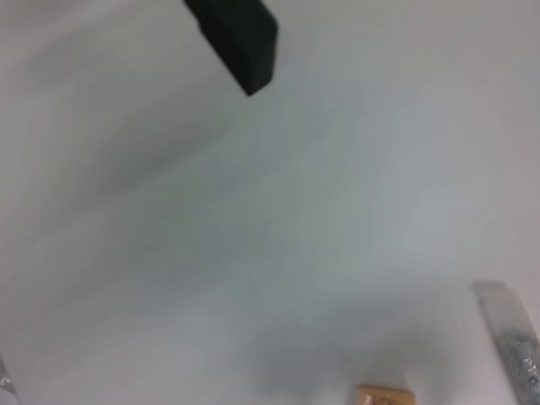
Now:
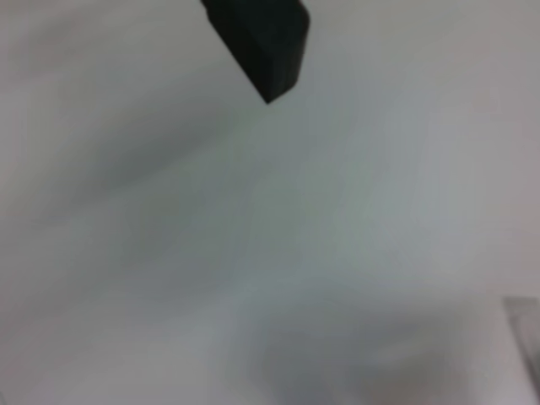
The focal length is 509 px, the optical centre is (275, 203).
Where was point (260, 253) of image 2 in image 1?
[249, 244]
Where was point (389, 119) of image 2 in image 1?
[367, 120]
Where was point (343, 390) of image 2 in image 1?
[326, 369]
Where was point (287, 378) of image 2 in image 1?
[274, 359]
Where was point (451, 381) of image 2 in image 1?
[426, 359]
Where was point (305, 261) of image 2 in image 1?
[290, 251]
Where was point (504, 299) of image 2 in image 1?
[474, 283]
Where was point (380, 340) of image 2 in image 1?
[359, 322]
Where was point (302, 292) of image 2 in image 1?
[288, 279]
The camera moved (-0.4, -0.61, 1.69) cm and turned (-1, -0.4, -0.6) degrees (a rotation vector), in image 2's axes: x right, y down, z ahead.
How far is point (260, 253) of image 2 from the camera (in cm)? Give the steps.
Match in image 1: (249, 244)
Lens distortion: small
With the camera's turn undone = (249, 244) rotated by (1, 0.4, 0.6) degrees = (252, 235)
Shift in y = 235 - 253 = -18 px
Pixels from centre = 235 - 203 = 32 px
Depth = (focal length · move down - pixels from centre · move ahead) / shift = (509 · (-0.61) - 32 · 1.69) / (-18) = (-310.49 - 54.08) / (-18) = -364.57 / (-18) = 20.3 cm
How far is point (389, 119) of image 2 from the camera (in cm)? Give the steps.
Match in image 1: (367, 120)
Lens distortion: small
With the camera's turn undone = (367, 120) rotated by (1, 0.4, 0.6) degrees = (372, 112)
Shift in x = 372 - 389 = -17 px
Pixels from centre = 372 - 275 = 97 px
Depth = (focal length · move right - pixels from centre · move ahead) / shift = (509 · (-0.4) - 97 · 1.69) / (-17) = (-203.6 - 163.93) / (-17) = -367.53 / (-17) = 21.6 cm
